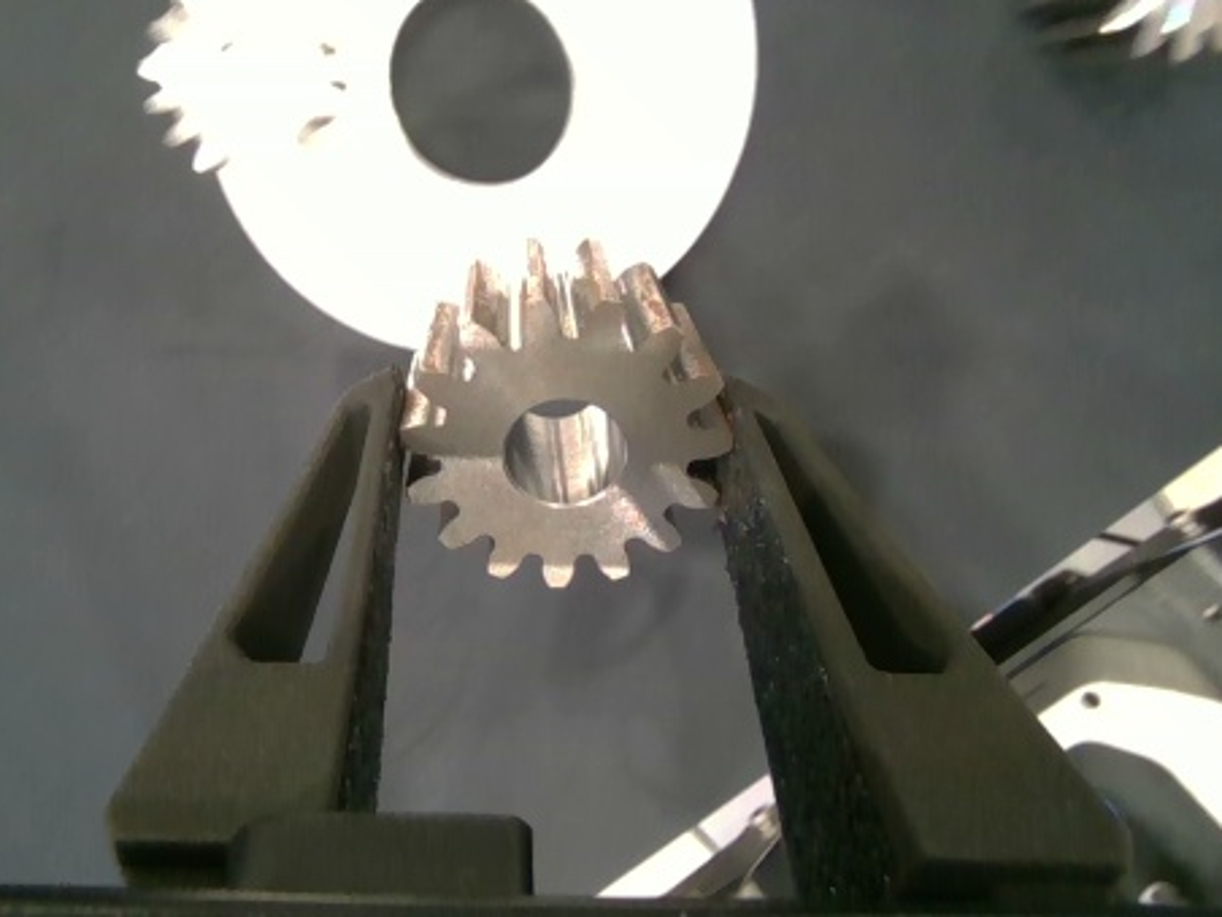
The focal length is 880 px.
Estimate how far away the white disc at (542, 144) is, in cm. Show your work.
True size ~ 13.0 cm
Endpoints: (236, 144), (742, 144)
Size in pixels = 742 - 236 = 506 px
Distance = focal length * true size / size in pixels = 880 * 13.0 / 506 = 22.6 cm
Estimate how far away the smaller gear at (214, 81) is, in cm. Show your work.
True size ~ 3.7 cm
Endpoints: (155, 49), (312, 133)
Size in pixels = sqrt((312 - 155)**2 + (133 - 49)**2) = 178 px
Distance = focal length * true size / size in pixels = 880 * 3.7 / 178 = 18.3 cm
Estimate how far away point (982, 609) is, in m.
0.286
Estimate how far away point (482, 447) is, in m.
0.109
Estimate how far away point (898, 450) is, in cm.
26.7
